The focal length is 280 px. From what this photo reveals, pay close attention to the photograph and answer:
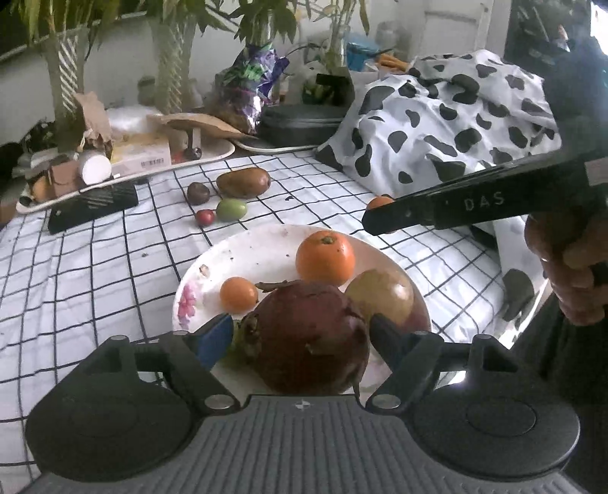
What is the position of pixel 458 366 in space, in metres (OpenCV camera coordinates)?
(0.054, 0.039, 0.081)

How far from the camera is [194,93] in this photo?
2.417ft

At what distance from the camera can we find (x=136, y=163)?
0.39 metres

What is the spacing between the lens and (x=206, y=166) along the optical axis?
0.45 metres

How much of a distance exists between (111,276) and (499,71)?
88.0cm

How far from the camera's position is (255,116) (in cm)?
50.5

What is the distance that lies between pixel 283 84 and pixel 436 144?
489 mm

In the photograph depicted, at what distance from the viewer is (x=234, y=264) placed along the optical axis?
0.26 metres

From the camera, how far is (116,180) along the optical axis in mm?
360

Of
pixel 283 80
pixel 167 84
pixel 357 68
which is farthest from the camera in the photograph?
pixel 357 68

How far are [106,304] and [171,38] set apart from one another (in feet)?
1.63

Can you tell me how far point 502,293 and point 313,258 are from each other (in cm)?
25.5

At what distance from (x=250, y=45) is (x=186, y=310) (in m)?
0.61

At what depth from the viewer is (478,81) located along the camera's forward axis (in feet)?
1.60

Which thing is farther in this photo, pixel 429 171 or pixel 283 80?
pixel 283 80

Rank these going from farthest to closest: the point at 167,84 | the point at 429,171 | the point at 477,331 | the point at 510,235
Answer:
the point at 167,84 > the point at 429,171 > the point at 510,235 > the point at 477,331

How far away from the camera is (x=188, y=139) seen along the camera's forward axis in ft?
1.54

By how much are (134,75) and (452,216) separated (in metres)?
1.11

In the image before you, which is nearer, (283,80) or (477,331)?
(477,331)

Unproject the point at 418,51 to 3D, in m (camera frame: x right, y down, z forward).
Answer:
(0.554, -0.956, 1.004)

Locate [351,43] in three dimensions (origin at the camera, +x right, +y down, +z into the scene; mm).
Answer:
(211, -888, 944)

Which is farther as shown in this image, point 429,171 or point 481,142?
point 481,142

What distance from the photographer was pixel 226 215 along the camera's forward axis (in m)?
0.33
